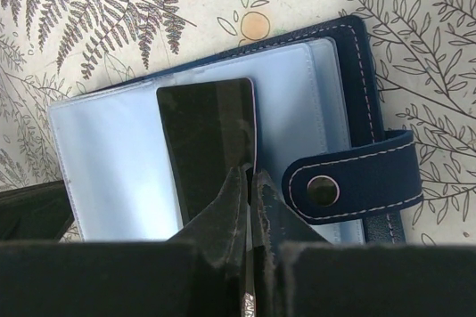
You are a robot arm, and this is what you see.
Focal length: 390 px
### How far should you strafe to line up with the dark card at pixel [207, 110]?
1.8 centimetres to the left

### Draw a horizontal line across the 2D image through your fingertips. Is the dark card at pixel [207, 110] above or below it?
above

